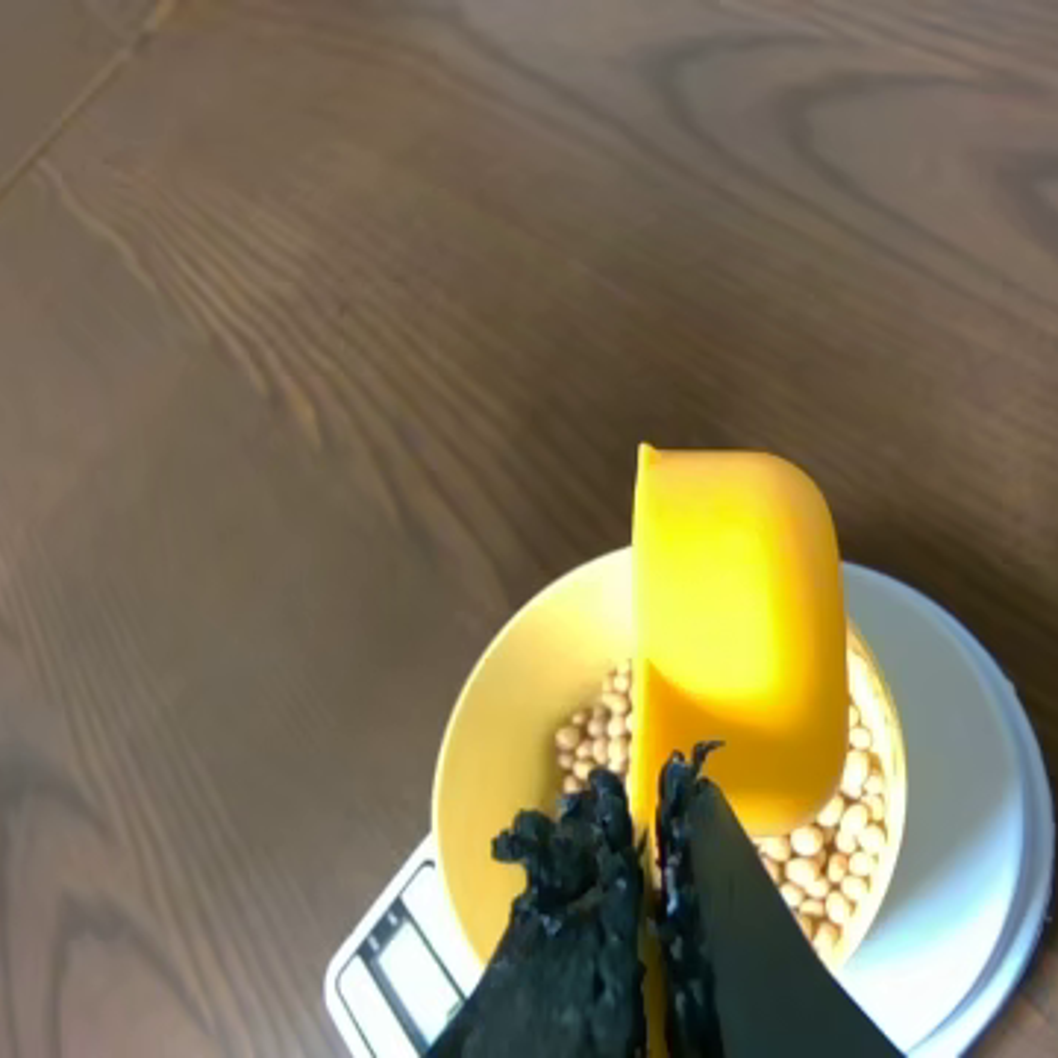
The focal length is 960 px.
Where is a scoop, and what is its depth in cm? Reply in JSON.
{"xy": [733, 627], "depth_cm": 13.1}
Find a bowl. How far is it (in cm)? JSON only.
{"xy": [524, 700], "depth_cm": 26.4}
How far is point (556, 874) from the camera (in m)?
0.081
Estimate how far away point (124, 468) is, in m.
0.514
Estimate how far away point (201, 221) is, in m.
0.593
